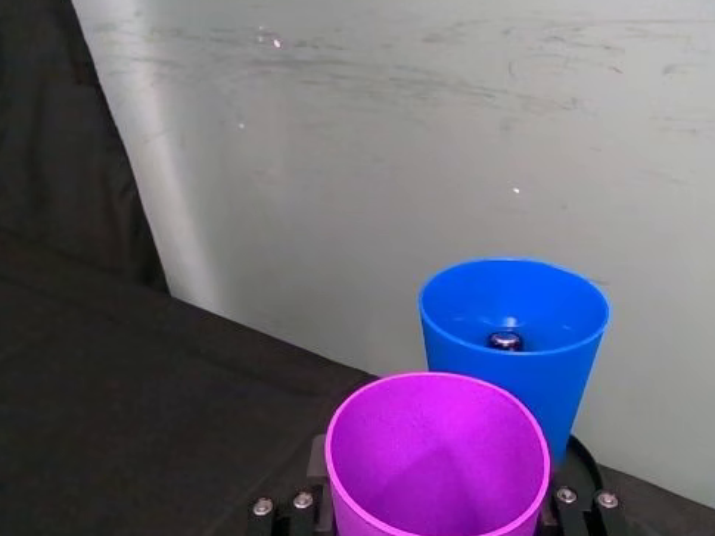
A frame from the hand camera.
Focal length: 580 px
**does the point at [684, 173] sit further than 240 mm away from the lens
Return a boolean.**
true

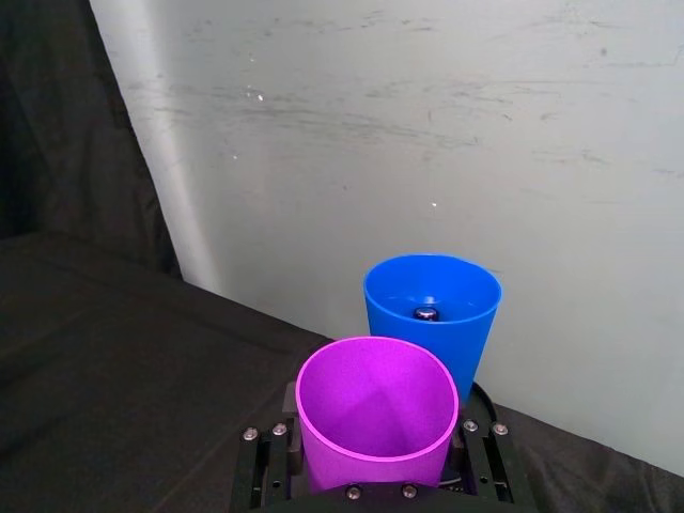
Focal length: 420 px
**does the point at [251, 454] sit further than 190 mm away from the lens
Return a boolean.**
false

